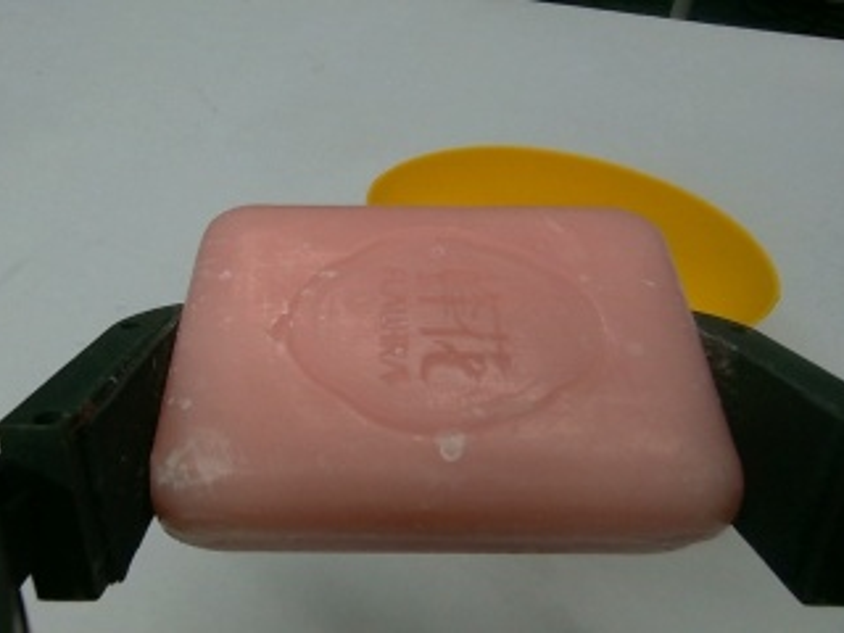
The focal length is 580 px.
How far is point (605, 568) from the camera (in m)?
0.170
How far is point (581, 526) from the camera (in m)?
0.069
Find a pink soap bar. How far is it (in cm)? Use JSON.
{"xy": [441, 394], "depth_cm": 7.3}
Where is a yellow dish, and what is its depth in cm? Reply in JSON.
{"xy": [491, 175], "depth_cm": 21.0}
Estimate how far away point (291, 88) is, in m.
0.352
